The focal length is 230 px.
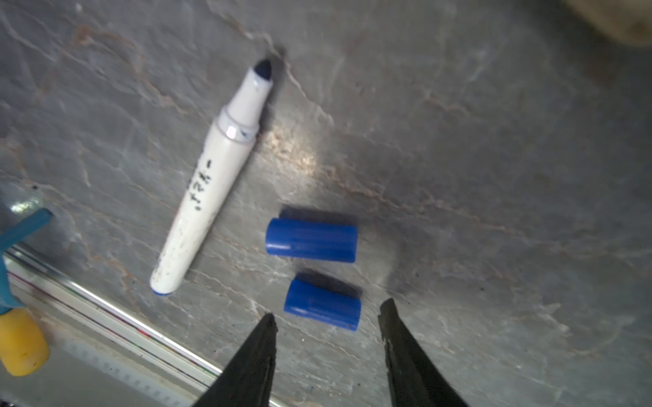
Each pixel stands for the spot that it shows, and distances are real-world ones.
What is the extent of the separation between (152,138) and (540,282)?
15.8 centimetres

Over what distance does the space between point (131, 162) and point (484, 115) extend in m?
0.13

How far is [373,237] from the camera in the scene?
92 mm

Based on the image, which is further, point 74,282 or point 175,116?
point 74,282

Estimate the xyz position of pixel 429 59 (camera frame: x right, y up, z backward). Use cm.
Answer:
(2.6, 3.4, -6.1)

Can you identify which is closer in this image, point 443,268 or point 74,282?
point 443,268

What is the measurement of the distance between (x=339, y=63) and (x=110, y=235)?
147 mm

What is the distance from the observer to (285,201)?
0.09 m

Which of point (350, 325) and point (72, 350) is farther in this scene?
point (72, 350)

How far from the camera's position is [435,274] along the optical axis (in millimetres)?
95

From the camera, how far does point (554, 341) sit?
0.326 ft

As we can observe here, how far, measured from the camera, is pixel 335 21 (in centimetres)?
6.1

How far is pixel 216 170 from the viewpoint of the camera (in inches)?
2.94

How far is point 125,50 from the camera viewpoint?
75mm

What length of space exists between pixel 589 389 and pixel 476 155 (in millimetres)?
133

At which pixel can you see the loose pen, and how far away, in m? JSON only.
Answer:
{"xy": [208, 183], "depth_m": 0.077}

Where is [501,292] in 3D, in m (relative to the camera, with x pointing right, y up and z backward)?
(0.069, -0.037, -0.092)

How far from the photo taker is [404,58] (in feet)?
0.20
